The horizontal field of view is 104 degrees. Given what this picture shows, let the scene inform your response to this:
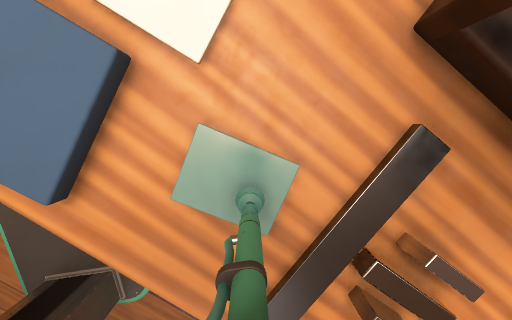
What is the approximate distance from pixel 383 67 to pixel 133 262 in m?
0.393

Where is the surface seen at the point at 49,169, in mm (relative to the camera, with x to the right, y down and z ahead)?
(-220, 10, 215)

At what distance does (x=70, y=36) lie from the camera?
194 mm

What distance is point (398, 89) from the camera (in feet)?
0.772

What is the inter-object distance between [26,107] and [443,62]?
0.452 metres

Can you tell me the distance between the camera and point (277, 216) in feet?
0.850

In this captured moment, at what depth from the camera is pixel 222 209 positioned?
24.8cm

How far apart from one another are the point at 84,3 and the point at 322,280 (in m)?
0.421

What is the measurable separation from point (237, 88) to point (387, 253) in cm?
29.0

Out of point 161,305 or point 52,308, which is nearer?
point 52,308

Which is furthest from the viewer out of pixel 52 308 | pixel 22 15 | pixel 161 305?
pixel 161 305

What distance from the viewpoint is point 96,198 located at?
25.0 cm

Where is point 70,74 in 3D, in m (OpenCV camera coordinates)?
(-0.184, -0.085, 0.200)

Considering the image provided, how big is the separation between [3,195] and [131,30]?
0.838ft

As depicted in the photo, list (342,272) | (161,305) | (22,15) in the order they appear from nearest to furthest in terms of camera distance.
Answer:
(22,15) → (342,272) → (161,305)

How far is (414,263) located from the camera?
275mm

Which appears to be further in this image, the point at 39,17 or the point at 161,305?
the point at 161,305

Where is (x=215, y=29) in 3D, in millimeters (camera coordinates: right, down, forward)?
(-43, -139, 214)

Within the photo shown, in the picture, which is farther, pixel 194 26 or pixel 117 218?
pixel 117 218

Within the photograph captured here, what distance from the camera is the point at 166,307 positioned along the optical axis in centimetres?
110.5

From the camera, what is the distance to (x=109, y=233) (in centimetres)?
25.9

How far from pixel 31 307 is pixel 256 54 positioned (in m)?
0.968

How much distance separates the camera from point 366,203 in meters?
0.244
